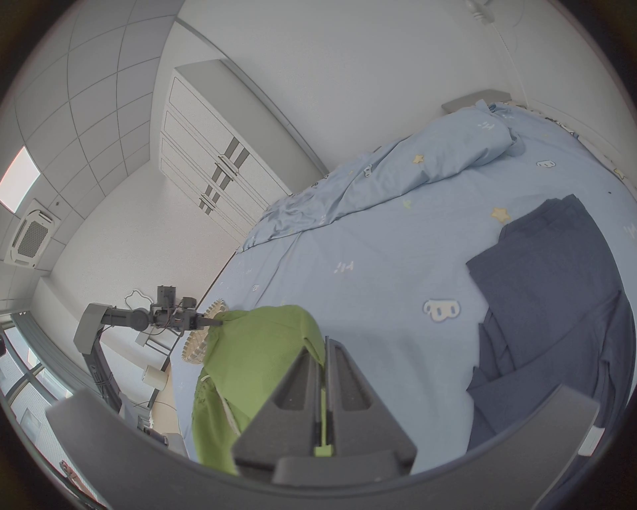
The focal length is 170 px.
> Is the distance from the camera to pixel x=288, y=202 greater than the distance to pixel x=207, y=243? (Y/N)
N.
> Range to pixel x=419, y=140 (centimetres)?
42.0 cm.
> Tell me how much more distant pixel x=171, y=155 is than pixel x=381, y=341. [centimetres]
116.6 cm.
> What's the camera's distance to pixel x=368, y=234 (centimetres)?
41.8 cm.
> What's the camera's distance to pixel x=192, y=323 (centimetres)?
38.7 cm.
